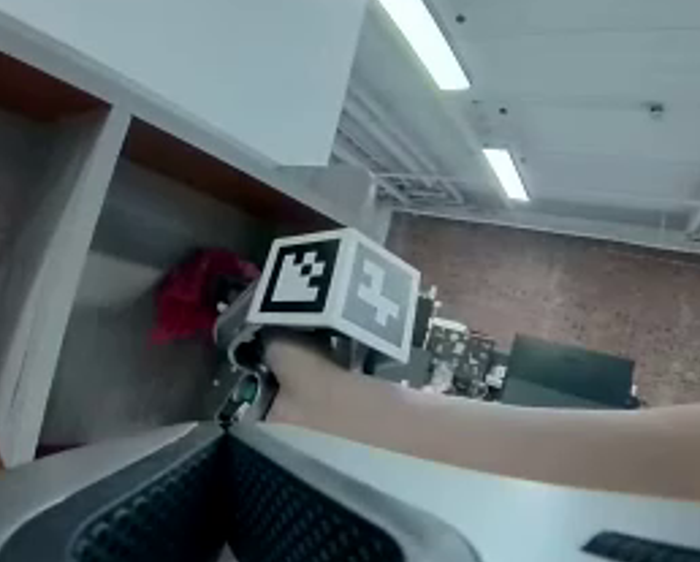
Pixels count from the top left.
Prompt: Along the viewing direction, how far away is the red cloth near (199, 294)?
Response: ~0.35 metres

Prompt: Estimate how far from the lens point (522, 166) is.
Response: ~4.36 metres

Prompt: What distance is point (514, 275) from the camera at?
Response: ~5.41 metres

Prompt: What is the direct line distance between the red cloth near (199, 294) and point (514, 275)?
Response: ~5.54 metres

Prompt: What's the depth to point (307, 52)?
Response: ~0.46 metres

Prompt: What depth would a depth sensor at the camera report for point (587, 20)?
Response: ~2.00 metres

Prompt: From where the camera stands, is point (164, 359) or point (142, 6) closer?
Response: Point (142, 6)

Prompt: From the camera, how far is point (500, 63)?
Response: ~2.64 metres

